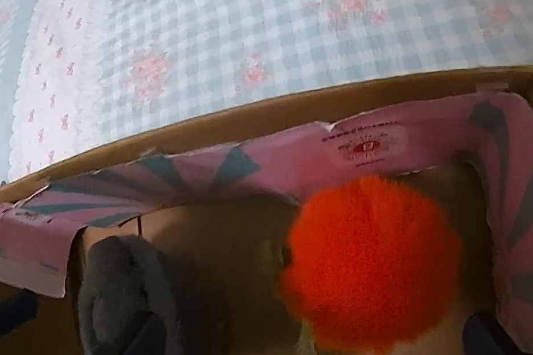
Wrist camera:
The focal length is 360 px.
Before I do anything, I need to know how wide the orange pompom at [369, 277] is.
=> 68 millimetres
Guess how far the orange pompom at [369, 277] is from the lens.
=> 128 millimetres
